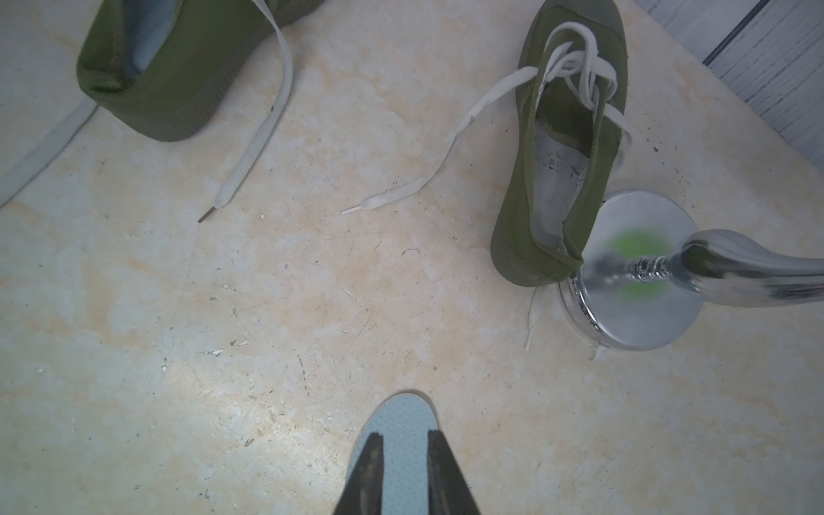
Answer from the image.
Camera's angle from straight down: 9°
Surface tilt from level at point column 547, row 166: 10°
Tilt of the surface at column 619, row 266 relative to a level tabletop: 5°
